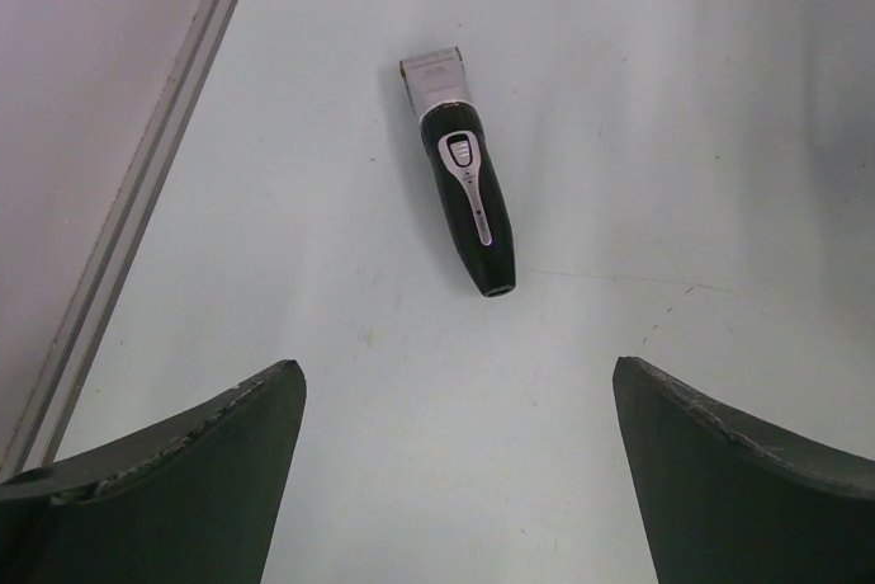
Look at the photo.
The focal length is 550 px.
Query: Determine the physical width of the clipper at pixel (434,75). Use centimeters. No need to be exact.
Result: about 4cm
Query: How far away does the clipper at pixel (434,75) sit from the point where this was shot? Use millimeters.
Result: about 366mm
